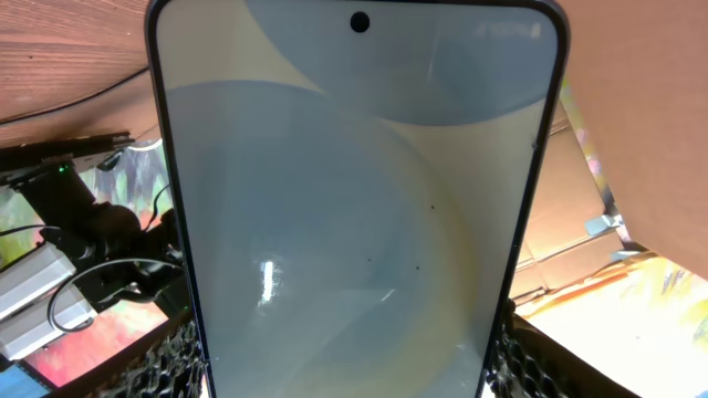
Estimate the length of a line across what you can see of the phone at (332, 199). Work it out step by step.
Physical span ≈ 7.4 cm
Edge pixels: (174, 199), (531, 199)
Span in the image = 531 − 174 = 357 px
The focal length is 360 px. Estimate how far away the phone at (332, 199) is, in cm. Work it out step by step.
Depth = focal length × physical span ÷ span in the image = 360 × 7.4 ÷ 357 = 7.5 cm
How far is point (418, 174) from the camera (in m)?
0.073
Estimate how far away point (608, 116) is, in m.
0.692
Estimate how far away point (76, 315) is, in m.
0.498
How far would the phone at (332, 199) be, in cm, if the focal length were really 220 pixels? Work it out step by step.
Depth = focal length × physical span ÷ span in the image = 220 × 7.4 ÷ 357 = 4.6 cm
